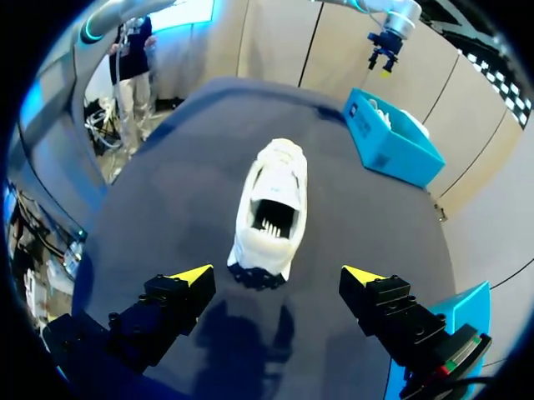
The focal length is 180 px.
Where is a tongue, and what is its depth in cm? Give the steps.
Pixel: (275, 185)
Opposite edges: (257, 180), (298, 189)
Span in pixels = sqrt((298 - 257)^2 + (189 - 180)^2) = 42 px
True span ≈ 5.7 cm
Depth = focal length * true span / span in pixels = 180 * 5.7 / 42 = 24.4 cm
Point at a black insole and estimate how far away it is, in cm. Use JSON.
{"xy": [279, 214], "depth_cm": 27.1}
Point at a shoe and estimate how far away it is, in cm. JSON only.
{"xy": [269, 252], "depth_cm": 17.0}
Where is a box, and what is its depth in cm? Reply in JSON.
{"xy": [399, 152], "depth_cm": 39.0}
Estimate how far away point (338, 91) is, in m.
1.440
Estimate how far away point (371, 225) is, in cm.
34.7
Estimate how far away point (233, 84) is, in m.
0.668
